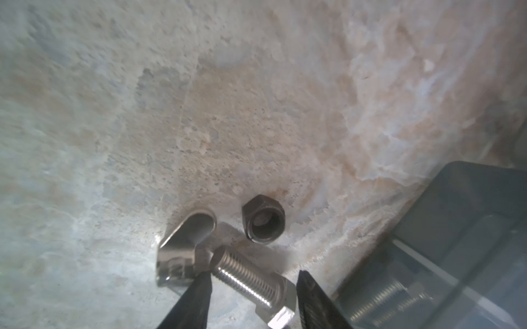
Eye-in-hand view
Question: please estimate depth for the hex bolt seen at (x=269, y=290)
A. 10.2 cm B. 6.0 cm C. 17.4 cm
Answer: A

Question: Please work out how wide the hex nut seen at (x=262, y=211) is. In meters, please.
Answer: 0.021 m.

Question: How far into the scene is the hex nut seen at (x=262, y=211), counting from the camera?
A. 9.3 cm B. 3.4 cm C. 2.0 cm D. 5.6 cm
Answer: A

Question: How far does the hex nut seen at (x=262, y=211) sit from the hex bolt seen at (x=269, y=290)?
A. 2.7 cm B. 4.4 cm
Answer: B

